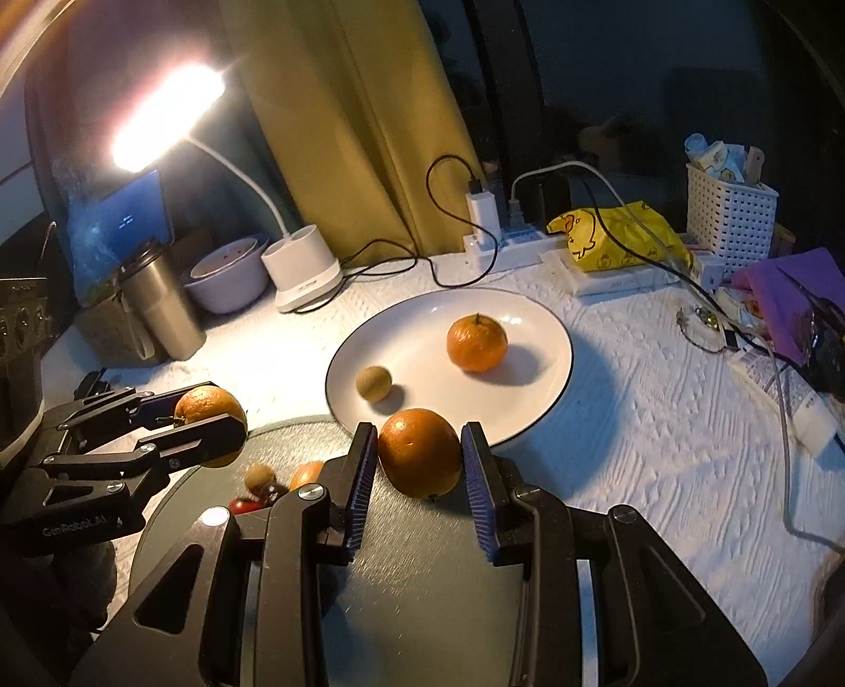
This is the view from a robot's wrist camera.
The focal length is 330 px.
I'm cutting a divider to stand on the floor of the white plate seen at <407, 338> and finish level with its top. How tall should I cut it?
0.022 m
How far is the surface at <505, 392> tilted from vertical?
87°
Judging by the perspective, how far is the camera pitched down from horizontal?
37°
